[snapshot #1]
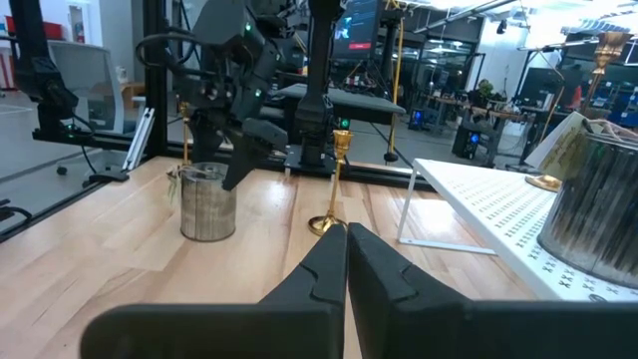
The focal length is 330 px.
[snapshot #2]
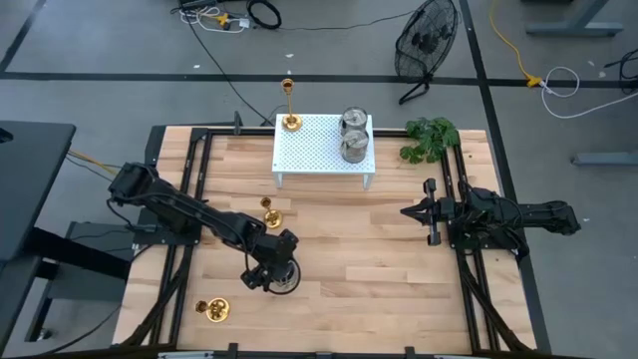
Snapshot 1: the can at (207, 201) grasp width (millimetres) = 72
